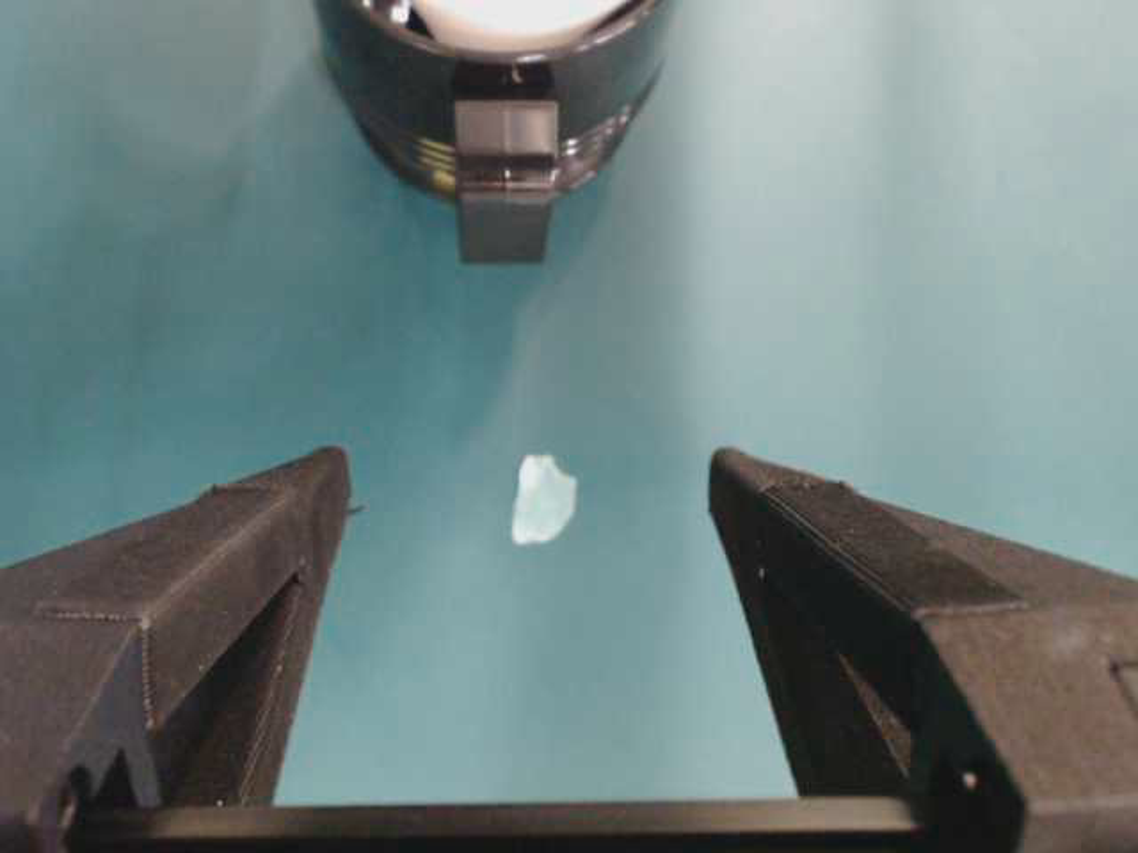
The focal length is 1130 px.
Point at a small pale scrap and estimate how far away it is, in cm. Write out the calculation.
Location: (544, 500)
Edges: (540, 545), (550, 455)
Size in pixels = sqrt((550 - 540)^2 + (545 - 455)^2) = 91 px
Physical size: about 1.8 cm
Depth = focal length * physical size / size in pixels = 1130 * 1.8 / 91 = 22.4 cm
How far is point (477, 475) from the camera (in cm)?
22.9
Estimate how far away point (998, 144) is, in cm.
25.2
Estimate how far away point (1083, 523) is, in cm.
23.4
